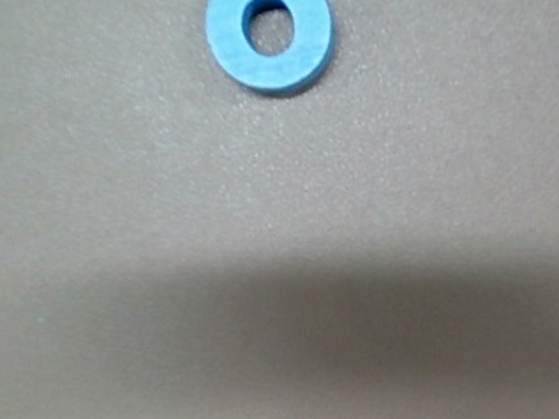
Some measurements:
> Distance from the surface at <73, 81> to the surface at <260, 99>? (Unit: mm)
39 mm
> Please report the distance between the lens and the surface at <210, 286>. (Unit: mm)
It's about 151 mm away.
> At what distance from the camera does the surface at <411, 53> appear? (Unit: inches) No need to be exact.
6 in, roughly.
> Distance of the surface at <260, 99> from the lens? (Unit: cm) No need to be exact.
15 cm.
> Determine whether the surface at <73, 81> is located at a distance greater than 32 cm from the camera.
no
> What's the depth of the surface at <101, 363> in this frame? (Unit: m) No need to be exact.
About 0.15 m.
